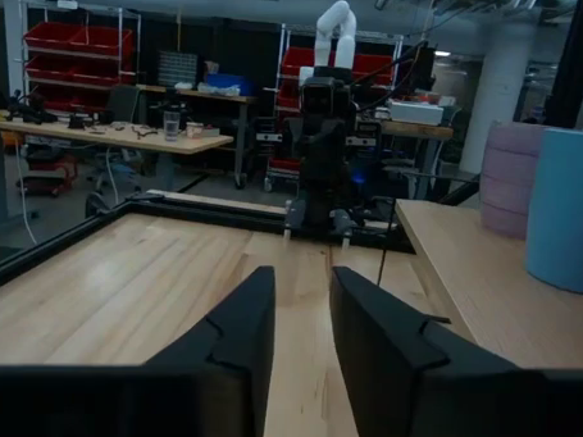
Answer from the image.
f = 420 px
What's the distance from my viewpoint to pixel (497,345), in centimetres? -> 21.3 cm.
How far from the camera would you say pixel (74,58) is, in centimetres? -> 427.0 cm.
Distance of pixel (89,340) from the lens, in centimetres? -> 39.9 cm.
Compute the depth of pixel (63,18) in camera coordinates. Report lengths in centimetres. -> 433.3 cm.
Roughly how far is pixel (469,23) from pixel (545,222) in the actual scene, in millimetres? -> 5339 mm.
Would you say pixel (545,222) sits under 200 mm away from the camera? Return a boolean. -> False
